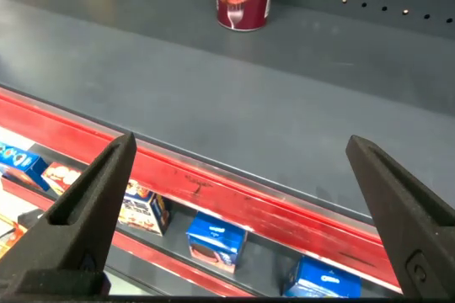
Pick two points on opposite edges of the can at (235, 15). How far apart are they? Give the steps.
True size ≈ 6.4 cm
Opposite edges: (217, 15), (267, 15)
Apparent size = 267 - 217 = 50 px
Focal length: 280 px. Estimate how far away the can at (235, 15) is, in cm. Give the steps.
Distance from the camera = focal length * true size / apparent size = 280 * 6.4 / 50 = 35.8 cm
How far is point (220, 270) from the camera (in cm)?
55.0
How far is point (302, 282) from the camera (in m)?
0.425
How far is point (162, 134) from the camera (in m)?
0.260
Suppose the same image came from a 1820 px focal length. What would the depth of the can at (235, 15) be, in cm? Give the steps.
Distance from the camera = focal length * true size / apparent size = 1820 * 6.4 / 50 = 233.0 cm
